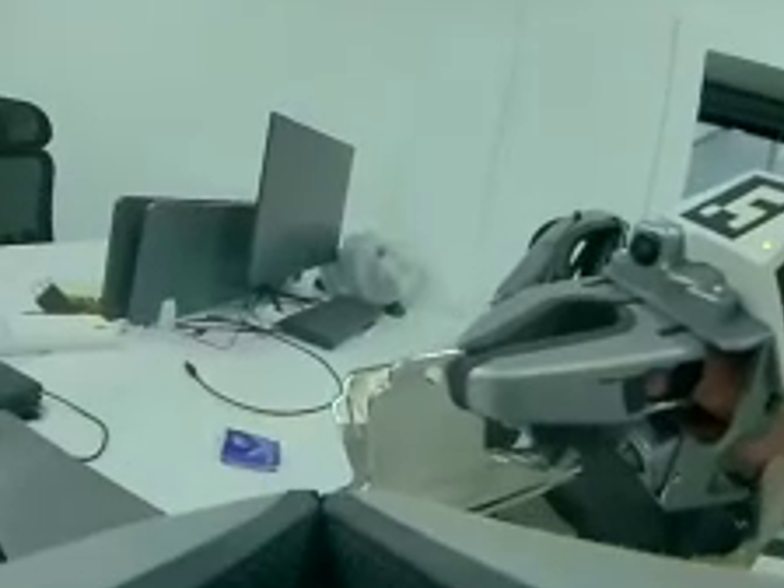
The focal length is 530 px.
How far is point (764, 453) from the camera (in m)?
0.210
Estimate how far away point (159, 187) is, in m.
2.166
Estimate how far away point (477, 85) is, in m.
1.716
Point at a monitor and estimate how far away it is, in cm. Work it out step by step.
Pixel: (302, 169)
Endpoints: (288, 276), (313, 131)
Apparent size = √((313 − 288)² + (276 − 131)²) = 147 px
Actual size ≈ 35.8 cm
Depth = focal length × actual size ÷ apparent size = 530 × 35.8 ÷ 147 = 129.1 cm
